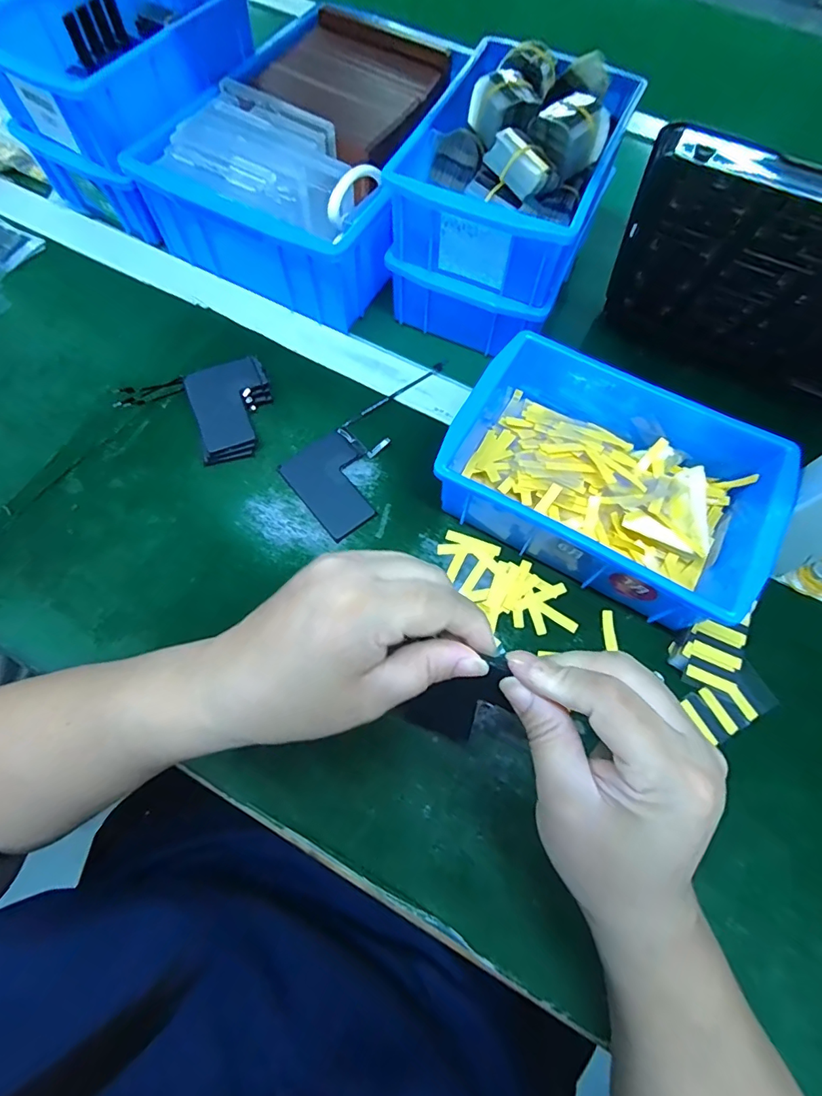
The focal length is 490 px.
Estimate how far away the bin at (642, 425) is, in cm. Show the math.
Edges: (453, 418), (778, 556)
Physical span ≈ 24.1 cm
Apparent span = √((778 − 453)² + (556 − 418)²) = 353 px
Depth = focal length × physical span / apparent span = 490 × 24.1 / 353 = 33.5 cm
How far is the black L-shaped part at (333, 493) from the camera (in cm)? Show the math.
Edges: (309, 444), (368, 521)
Physical span ≈ 7.3 cm
Apparent span = √((368 − 309)² + (521 − 444)²) = 97 px
Depth = focal length × physical span / apparent span = 490 × 7.3 / 97 = 36.9 cm
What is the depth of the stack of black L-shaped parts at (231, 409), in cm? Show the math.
Edges: (220, 364), (246, 457)
Physical span ≈ 7.3 cm
Apparent span = √((246 − 220)² + (457 − 364)²) = 97 px
Depth = focal length × physical span / apparent span = 490 × 7.3 / 97 = 36.9 cm
